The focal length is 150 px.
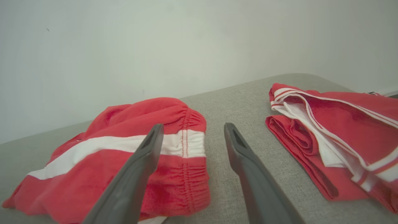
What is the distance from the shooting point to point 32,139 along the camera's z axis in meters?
0.358

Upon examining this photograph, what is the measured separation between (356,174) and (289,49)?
48.6 cm

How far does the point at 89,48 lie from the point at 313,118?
1.894 ft

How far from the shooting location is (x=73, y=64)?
460mm

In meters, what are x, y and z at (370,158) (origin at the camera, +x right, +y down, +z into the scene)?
(0.152, 0.030, 0.129)

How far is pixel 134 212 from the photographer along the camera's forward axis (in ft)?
0.206

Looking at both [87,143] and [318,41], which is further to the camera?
[318,41]

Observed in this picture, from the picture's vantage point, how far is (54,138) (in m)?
0.326

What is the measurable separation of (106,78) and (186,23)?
30.2cm

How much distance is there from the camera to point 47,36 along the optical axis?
41.5 cm

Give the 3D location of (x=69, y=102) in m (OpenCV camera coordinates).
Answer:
(-0.453, -0.075, 0.516)

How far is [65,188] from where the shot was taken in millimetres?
128

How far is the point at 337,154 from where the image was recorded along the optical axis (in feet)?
0.485

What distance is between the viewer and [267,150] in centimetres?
18.9

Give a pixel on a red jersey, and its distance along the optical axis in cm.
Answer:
[341,124], 17.2 cm

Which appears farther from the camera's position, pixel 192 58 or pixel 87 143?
pixel 192 58

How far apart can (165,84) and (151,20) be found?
181mm
